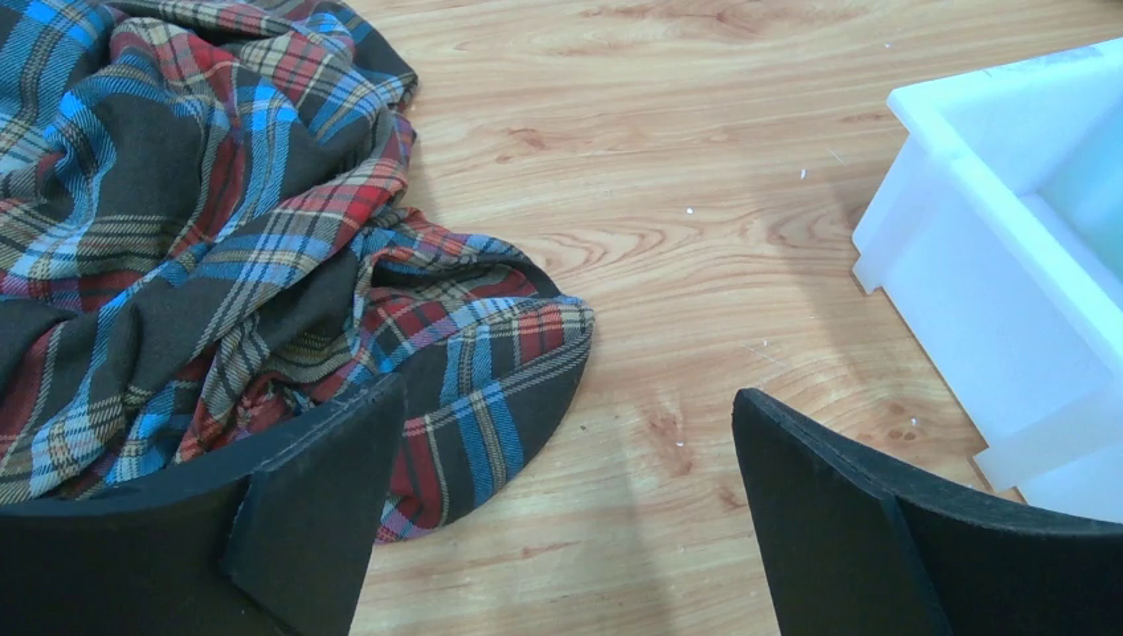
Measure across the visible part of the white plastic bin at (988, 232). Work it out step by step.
Physical size ≈ 15.2 cm
Opposite edges: (987, 69), (987, 478)
Apparent size = 478 − 69 = 409 px
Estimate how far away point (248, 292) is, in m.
0.181
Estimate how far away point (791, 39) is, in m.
0.348
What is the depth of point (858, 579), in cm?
8.5
